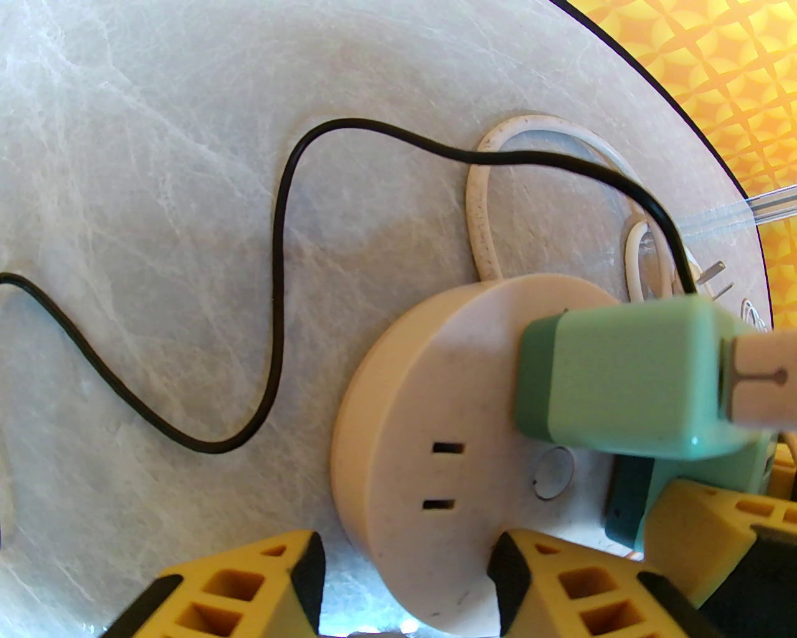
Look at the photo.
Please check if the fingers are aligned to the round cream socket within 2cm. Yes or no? no
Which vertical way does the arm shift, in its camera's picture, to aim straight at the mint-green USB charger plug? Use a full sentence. In this camera frame, the fingers aim at the mint-green USB charger plug once they move up.
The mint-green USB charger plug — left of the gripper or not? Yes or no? no
